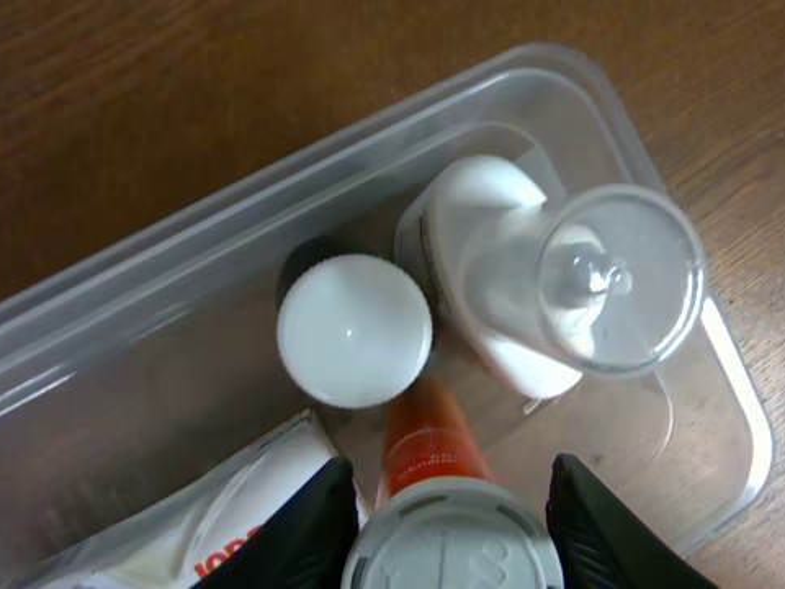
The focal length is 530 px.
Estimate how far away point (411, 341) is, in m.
0.104
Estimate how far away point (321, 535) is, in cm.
7.2
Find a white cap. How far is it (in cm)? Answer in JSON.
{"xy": [352, 313], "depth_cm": 10.1}
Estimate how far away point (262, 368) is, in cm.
21.0
